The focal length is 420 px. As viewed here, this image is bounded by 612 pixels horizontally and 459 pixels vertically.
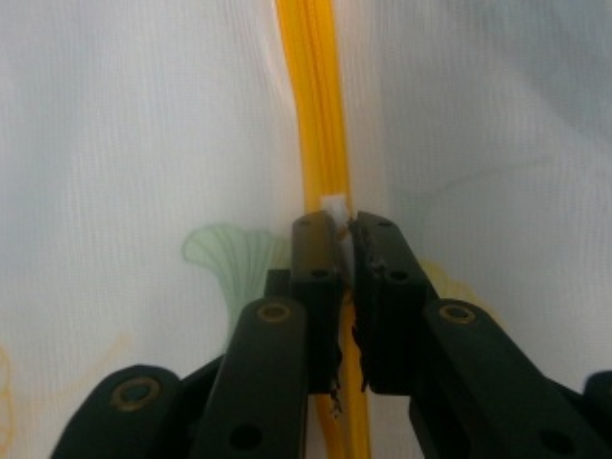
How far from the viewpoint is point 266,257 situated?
0.108 metres

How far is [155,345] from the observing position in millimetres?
127

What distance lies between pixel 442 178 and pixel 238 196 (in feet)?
0.212

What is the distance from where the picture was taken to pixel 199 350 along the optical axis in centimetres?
11.4

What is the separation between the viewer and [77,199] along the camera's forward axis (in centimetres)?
12.0

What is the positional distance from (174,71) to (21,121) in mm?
45

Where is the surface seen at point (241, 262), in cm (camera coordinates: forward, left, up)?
(10.8, 1.7, -0.9)

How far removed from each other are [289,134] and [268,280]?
38 mm

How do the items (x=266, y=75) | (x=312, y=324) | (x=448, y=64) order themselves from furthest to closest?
(x=448, y=64) → (x=266, y=75) → (x=312, y=324)

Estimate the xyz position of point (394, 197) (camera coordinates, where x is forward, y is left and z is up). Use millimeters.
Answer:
(121, -26, 9)

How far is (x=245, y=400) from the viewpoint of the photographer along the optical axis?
5.3 centimetres

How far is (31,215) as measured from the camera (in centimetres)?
11.9

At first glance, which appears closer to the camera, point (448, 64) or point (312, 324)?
point (312, 324)

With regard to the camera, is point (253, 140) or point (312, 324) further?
point (253, 140)

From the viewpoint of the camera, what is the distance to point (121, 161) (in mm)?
121

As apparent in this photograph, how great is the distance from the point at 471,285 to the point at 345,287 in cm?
4.7

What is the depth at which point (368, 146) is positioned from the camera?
11.6 centimetres

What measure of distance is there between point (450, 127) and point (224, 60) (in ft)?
0.230

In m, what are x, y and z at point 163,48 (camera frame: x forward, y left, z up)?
(0.118, 0.041, 0.052)

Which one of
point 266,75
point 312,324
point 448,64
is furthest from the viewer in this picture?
point 448,64

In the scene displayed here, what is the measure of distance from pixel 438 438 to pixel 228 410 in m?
0.035

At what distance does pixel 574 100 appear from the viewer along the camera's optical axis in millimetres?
132

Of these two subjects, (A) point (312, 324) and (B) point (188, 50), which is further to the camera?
(B) point (188, 50)
